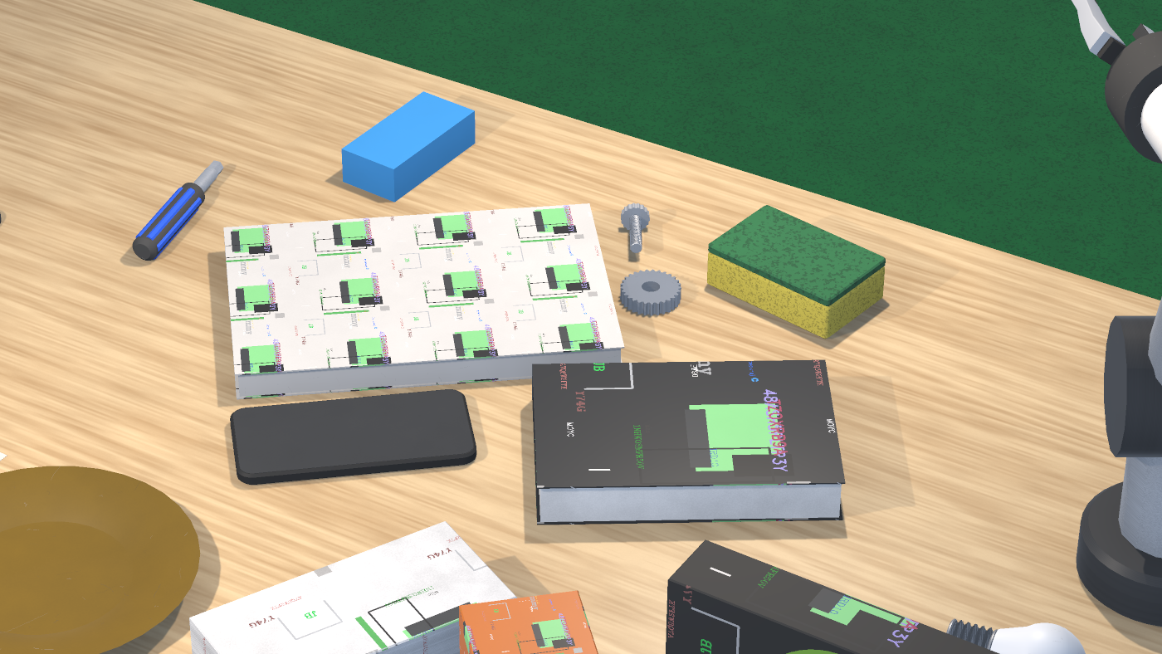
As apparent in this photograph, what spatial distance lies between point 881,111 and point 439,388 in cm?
198.8

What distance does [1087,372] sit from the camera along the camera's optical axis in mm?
2053

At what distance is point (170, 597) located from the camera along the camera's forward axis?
1.846m

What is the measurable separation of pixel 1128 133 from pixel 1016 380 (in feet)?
0.580

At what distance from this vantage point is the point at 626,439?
194.7cm

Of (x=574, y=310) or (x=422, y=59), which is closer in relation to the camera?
(x=574, y=310)

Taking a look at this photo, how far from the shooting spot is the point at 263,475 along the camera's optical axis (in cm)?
195.0

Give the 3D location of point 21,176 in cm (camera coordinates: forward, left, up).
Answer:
(222.9, 38.0, 10.2)

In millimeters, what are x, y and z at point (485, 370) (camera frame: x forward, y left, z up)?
(2037, 60, -27)

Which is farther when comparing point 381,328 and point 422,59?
point 422,59

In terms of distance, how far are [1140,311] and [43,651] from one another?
2.445 feet

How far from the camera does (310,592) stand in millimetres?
1815

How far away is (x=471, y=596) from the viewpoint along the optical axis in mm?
1813

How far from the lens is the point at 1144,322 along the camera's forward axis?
1798 millimetres

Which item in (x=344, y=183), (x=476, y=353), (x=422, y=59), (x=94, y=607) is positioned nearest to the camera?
(x=94, y=607)

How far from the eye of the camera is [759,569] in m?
1.754

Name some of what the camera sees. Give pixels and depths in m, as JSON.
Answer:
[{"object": "gear", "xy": [650, 292], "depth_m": 2.105}, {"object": "phone", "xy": [352, 436], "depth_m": 1.979}]

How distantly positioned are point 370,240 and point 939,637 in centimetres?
57.6
